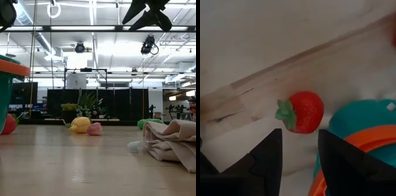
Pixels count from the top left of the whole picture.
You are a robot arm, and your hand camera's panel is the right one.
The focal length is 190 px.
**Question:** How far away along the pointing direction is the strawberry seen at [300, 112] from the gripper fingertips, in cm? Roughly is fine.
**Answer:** About 5 cm, forward only.

